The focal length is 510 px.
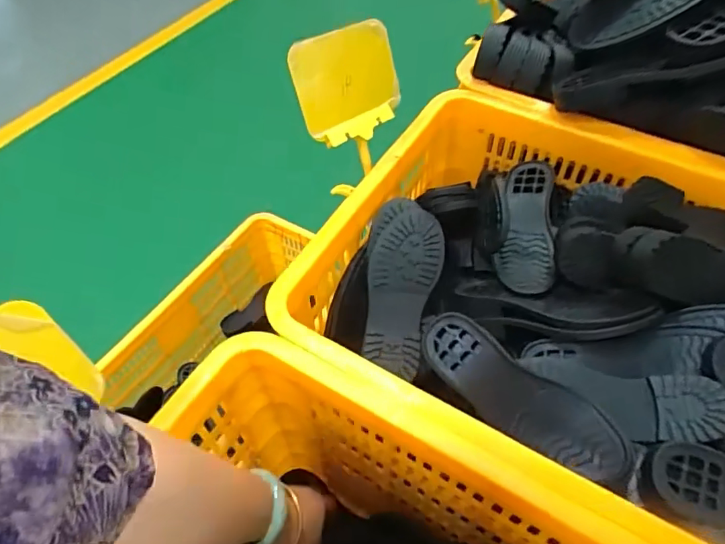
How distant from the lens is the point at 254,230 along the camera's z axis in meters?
1.138

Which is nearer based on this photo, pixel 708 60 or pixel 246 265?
pixel 708 60

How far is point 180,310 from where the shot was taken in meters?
1.039

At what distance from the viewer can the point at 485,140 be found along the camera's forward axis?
0.702 meters

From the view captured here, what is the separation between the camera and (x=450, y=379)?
484 millimetres

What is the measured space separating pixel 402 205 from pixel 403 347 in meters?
0.166

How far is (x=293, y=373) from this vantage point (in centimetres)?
44.9

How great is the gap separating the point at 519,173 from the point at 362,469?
0.412m

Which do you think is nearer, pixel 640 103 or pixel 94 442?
pixel 94 442

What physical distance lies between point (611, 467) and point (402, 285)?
0.258 meters

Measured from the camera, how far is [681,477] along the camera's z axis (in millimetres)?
421

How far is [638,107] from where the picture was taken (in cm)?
61.7

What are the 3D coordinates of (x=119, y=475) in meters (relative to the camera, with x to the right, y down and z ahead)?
(-0.121, 0.101, 0.254)

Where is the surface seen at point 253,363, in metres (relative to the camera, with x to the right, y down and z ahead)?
(-0.099, 0.084, 0.466)

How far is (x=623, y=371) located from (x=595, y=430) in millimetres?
81

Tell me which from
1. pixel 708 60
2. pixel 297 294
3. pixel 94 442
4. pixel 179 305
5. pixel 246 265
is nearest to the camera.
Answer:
pixel 94 442

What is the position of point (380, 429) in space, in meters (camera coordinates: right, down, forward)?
(0.016, 0.133, 0.432)

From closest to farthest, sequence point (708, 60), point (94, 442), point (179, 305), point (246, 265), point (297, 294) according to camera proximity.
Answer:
point (94, 442)
point (297, 294)
point (708, 60)
point (179, 305)
point (246, 265)

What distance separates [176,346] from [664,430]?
0.904 metres

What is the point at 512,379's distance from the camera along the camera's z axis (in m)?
0.473

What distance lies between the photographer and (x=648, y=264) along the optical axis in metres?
0.512

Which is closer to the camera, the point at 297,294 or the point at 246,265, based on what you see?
the point at 297,294

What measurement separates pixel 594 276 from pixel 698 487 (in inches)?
8.26
